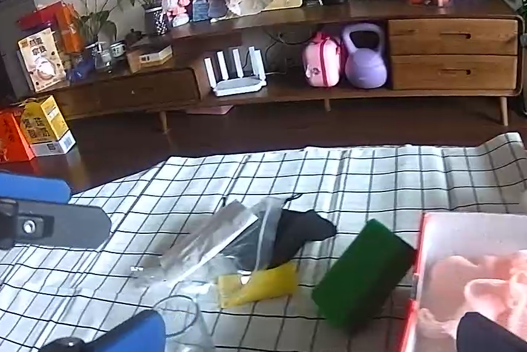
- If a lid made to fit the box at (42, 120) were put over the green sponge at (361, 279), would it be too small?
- No.
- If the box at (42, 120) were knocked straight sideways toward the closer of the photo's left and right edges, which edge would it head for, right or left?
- Left.
